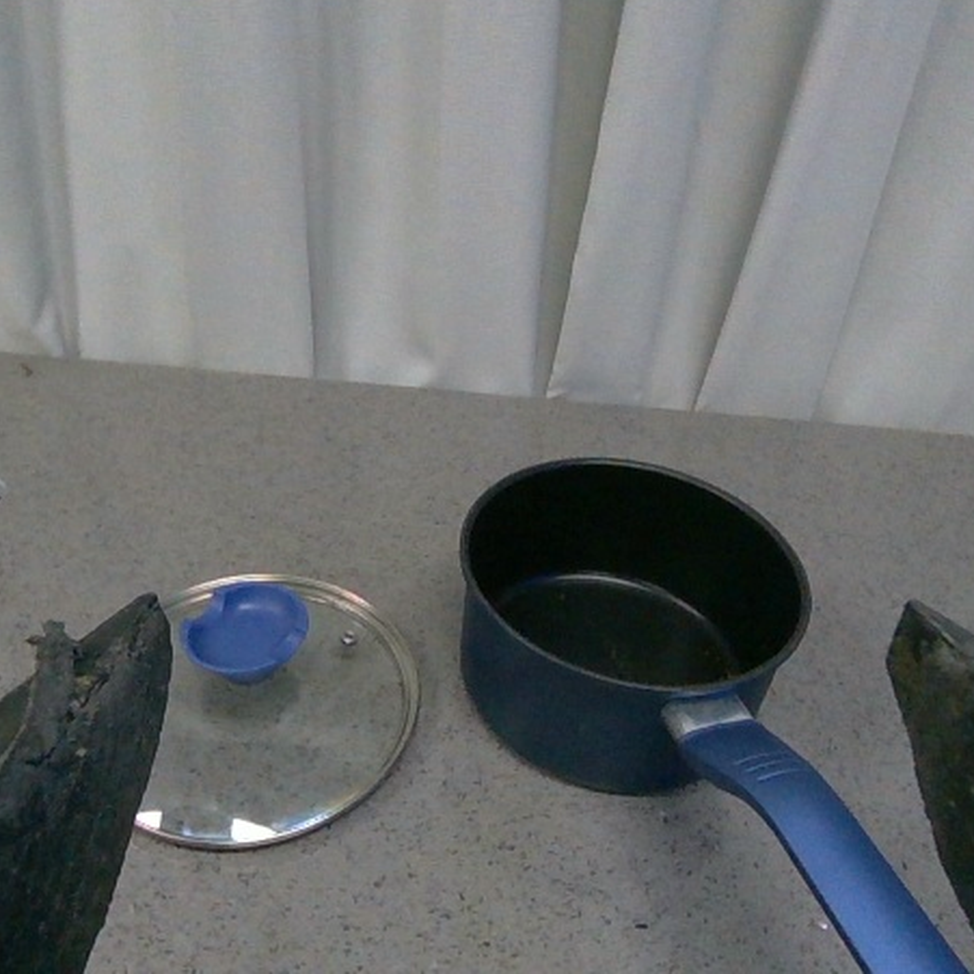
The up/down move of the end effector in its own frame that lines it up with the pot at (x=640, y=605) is 26 centimetres down.
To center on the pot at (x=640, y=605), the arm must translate right.
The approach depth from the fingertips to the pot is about 32 centimetres.
